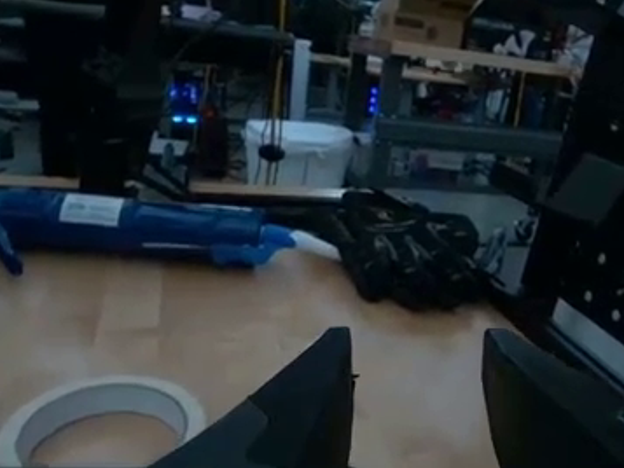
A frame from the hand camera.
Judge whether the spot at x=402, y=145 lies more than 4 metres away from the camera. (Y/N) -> N
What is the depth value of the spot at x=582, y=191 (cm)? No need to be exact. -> Estimated at 41 centimetres.
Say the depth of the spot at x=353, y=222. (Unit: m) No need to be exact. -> The depth is 0.59 metres.
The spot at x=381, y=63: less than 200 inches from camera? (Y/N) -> Y
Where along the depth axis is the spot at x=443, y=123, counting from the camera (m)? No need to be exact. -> Depth: 2.33 metres.
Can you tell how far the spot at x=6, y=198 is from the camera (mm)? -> Approximately 543 millimetres.
